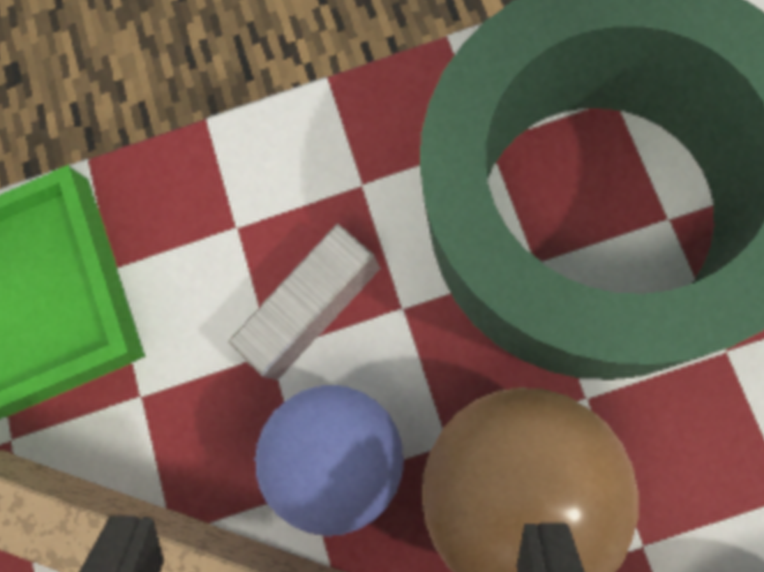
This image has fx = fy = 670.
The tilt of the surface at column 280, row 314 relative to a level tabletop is 0 degrees.
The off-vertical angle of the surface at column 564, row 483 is 74 degrees.
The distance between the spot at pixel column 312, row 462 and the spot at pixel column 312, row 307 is 2 in.
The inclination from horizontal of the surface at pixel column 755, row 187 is 90 degrees.
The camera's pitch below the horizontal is 75 degrees.
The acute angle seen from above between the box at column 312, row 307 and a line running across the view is 47 degrees.
